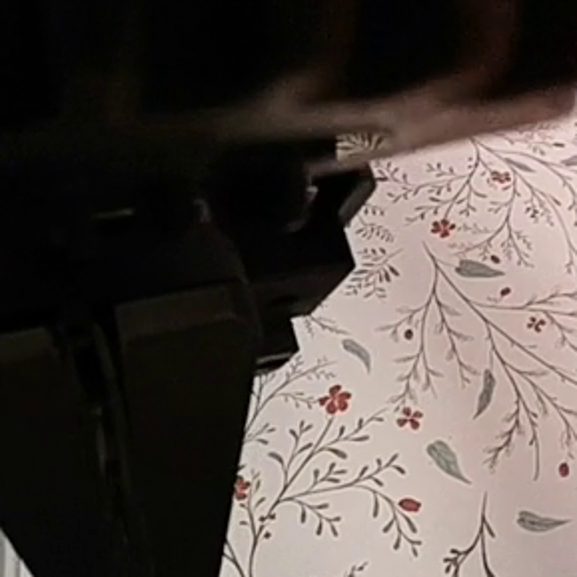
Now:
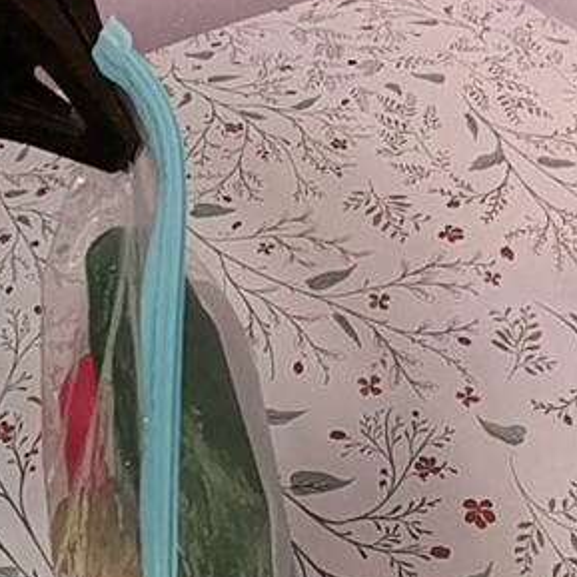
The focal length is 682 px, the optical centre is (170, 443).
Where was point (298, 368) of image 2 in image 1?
[564, 470]
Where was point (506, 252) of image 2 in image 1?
out of view
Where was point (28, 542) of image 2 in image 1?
out of view
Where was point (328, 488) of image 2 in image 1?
out of view
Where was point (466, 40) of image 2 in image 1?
out of view
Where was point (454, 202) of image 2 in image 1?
out of view
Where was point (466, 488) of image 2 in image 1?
out of view
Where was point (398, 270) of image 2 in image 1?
out of view
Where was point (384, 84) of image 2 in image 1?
out of view
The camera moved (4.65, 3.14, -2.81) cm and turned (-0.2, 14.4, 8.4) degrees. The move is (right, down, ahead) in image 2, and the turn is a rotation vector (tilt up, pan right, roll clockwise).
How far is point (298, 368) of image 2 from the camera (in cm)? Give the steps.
In image 1: (564, 470)
Lens distortion: too large to triangulate
Depth by eye ≈ 37.8 cm
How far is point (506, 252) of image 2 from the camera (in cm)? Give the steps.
In image 1: out of view, so can't triangulate
Depth by eye ≈ 38.7 cm
